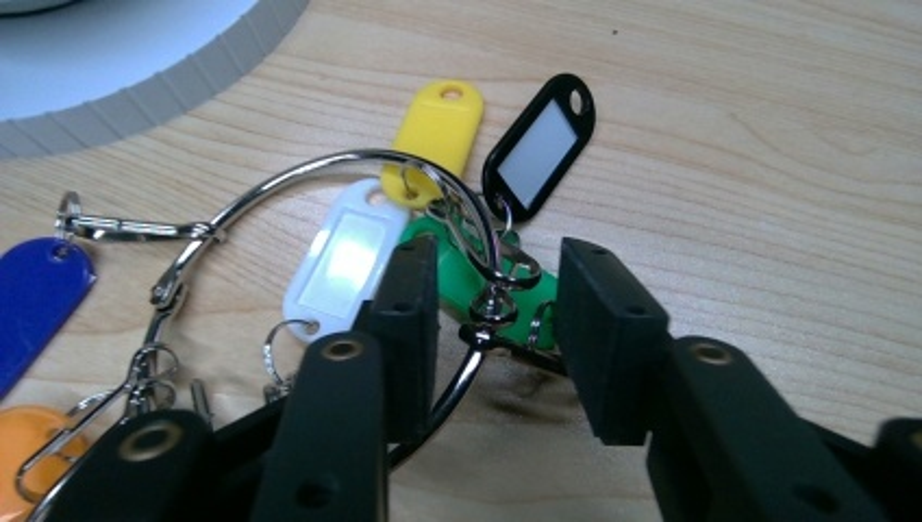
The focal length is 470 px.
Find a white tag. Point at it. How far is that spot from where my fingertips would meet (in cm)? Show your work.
Where the fingertips would meet: pixel (497, 288), depth ≈ 11.2 cm
White tag: pixel (338, 277), depth ≈ 12.1 cm
Forward = object depth − fingertip depth = 12.1 − 11.2 = 0.9 cm
Right of the fingertips ≈ -4.0 cm
Down from the fingertips ≈ -0.2 cm
Distance = √(forward² + right² + down²) = √(0.9² + (-4.0)² + (-0.2)²) = 4.1 cm
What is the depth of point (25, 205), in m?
0.13
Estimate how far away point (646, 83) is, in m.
0.14
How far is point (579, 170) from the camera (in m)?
0.13
